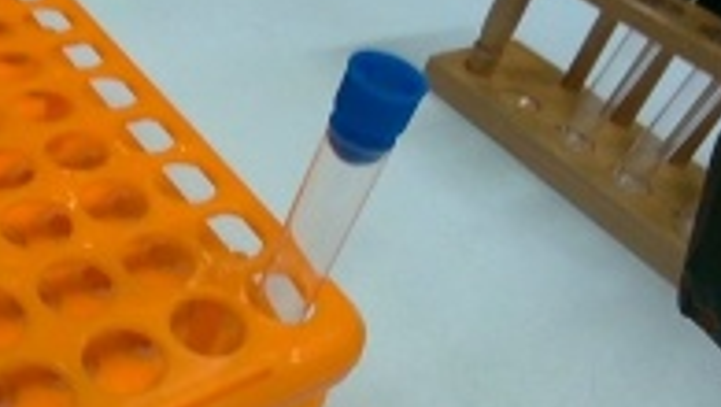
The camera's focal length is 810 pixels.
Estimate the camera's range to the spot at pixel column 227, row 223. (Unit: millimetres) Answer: 219
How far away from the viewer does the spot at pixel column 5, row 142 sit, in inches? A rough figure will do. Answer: 8
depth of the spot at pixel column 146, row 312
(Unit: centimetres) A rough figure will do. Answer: 18
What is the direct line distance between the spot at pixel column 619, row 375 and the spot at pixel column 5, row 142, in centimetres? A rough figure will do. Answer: 21
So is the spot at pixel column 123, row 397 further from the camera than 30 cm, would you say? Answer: No.
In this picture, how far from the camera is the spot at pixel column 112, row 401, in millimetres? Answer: 163
